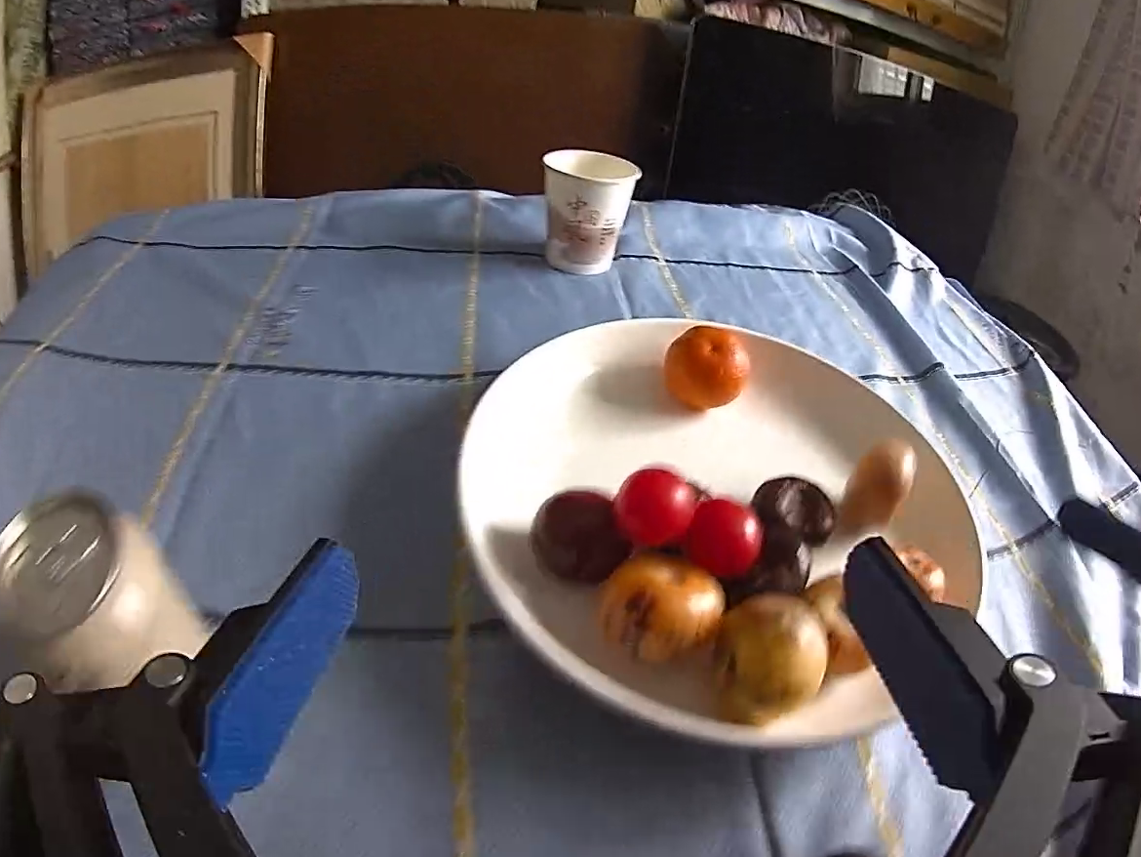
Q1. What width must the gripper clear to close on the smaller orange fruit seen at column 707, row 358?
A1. Approx. 1.9 inches.

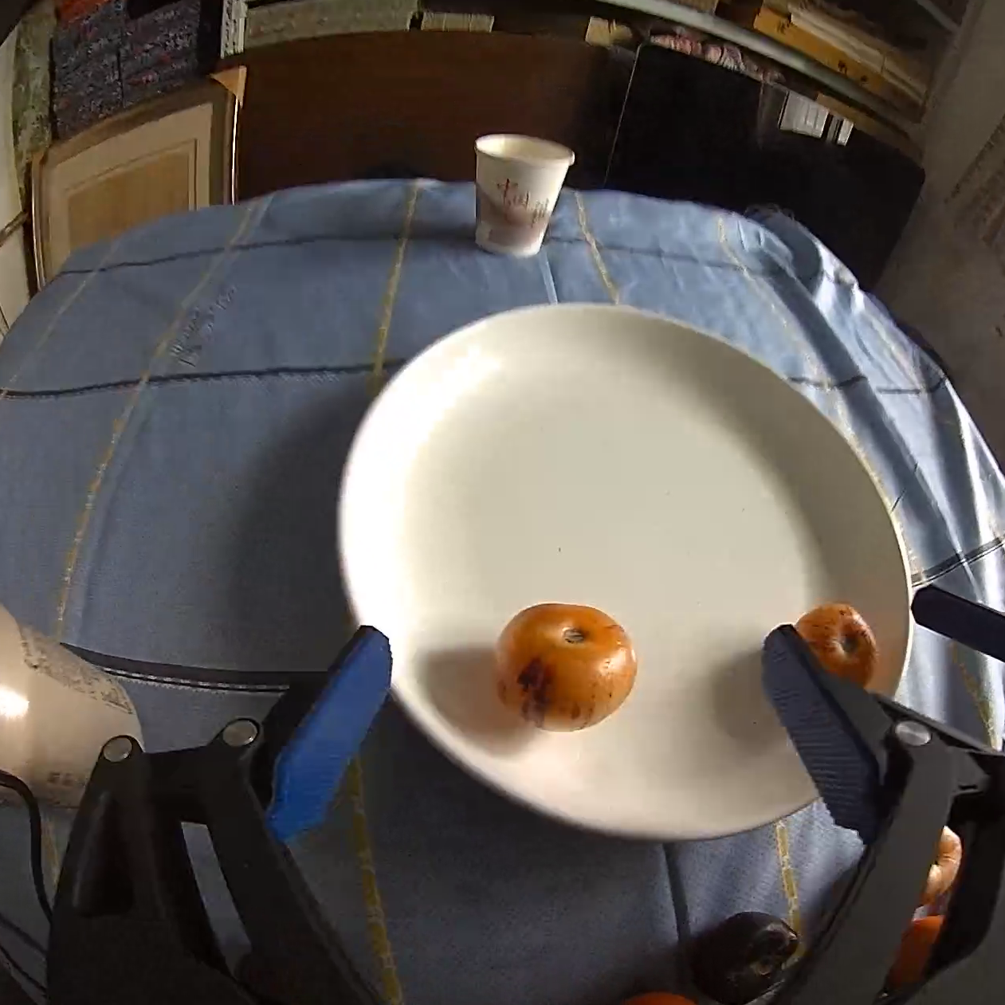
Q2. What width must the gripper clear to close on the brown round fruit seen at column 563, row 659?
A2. Approx. 1.7 inches.

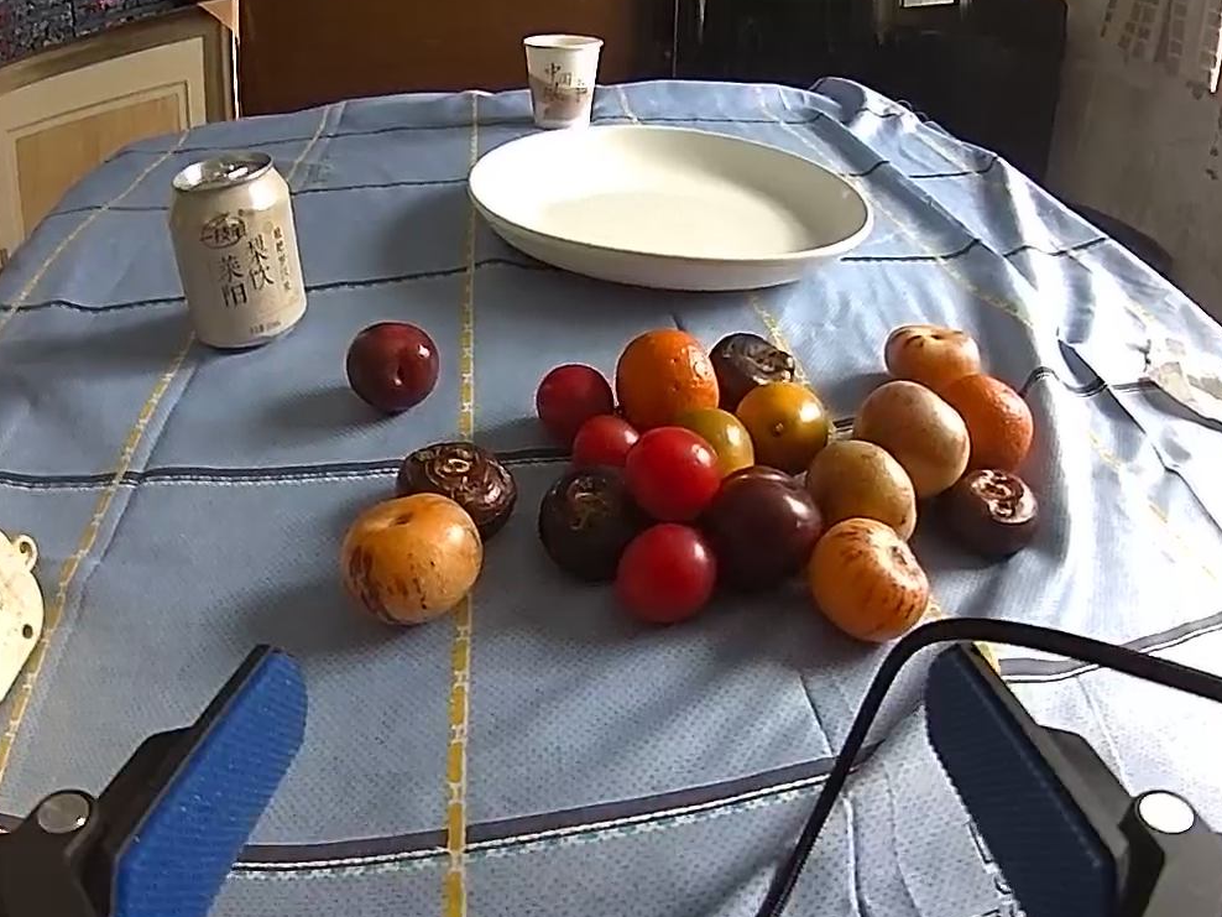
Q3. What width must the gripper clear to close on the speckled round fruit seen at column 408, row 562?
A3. Approx. 1.7 inches.

